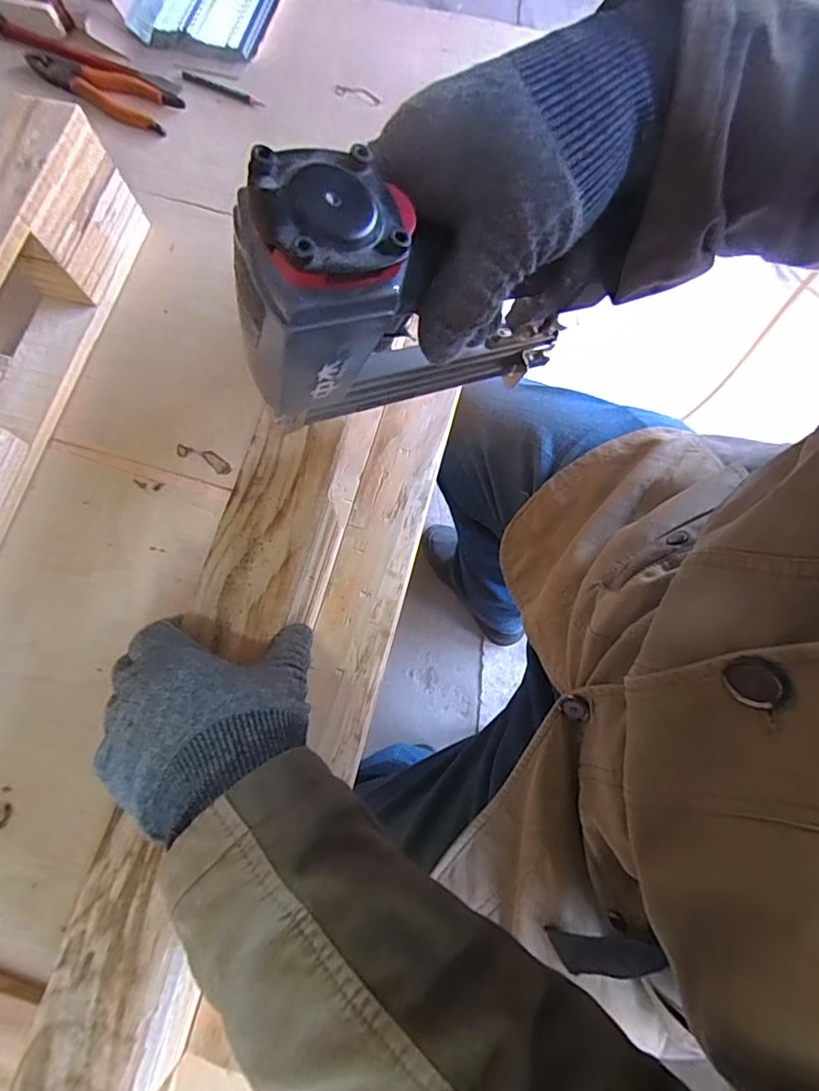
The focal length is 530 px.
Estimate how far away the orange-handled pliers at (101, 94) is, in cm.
58.9
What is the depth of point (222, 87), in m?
0.59
